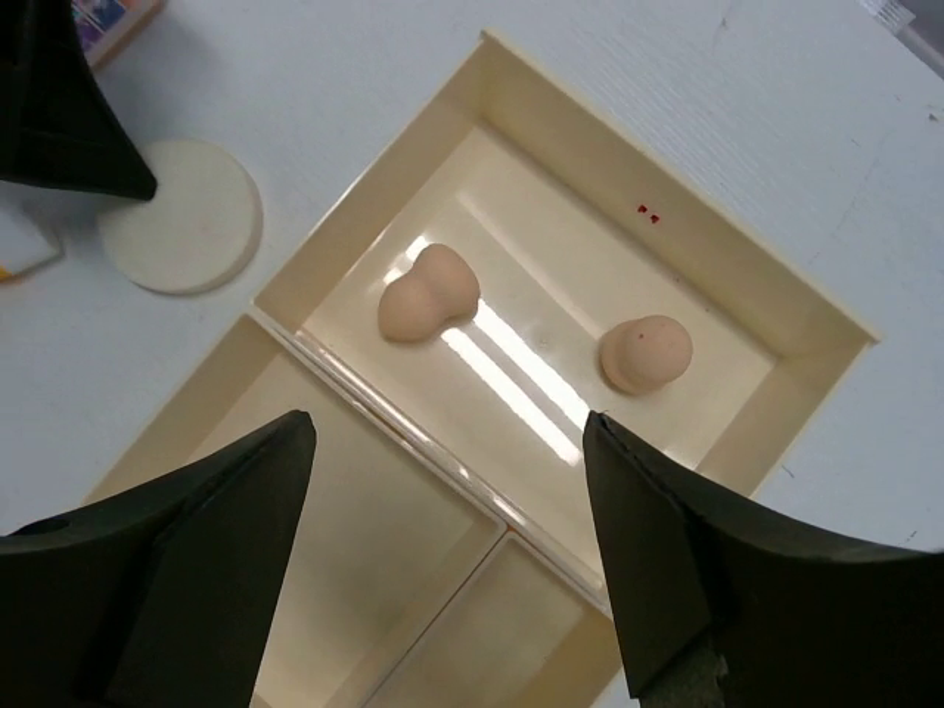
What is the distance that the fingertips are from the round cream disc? Approximately 24.9 cm
